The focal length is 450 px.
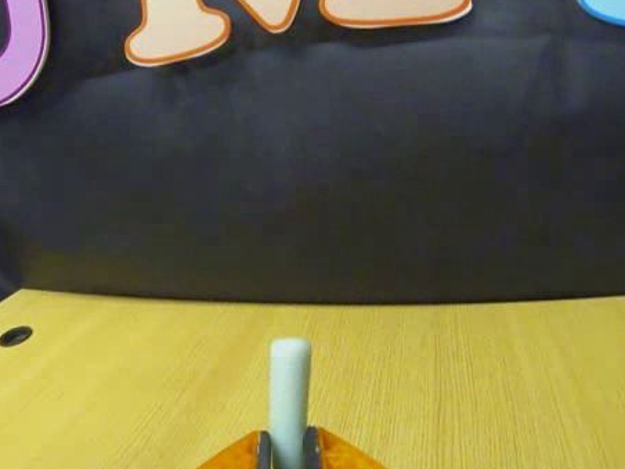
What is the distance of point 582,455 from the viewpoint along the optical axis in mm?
238

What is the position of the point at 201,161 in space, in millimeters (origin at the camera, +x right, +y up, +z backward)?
(-126, 96, -490)

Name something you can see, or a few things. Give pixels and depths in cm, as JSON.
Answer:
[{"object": "toothbrush", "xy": [289, 457], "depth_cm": 12.8}]

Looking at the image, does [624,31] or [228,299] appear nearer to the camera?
[624,31]

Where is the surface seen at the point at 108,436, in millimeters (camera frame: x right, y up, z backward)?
(-167, -189, -303)

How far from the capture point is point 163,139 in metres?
0.488

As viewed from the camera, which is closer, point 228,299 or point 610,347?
point 610,347

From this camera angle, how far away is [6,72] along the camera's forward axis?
0.425m

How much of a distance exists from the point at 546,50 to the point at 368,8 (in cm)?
18.8

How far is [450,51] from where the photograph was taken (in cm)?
39.4

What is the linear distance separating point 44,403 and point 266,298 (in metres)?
0.294

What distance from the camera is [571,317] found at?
41.3cm

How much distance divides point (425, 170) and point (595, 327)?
0.857 ft

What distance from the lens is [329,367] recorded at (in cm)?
39.0

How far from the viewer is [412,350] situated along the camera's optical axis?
40.2 cm

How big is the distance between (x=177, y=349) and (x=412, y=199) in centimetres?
30.5

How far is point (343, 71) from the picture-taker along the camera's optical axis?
16.59 inches

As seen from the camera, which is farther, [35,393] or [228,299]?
[228,299]
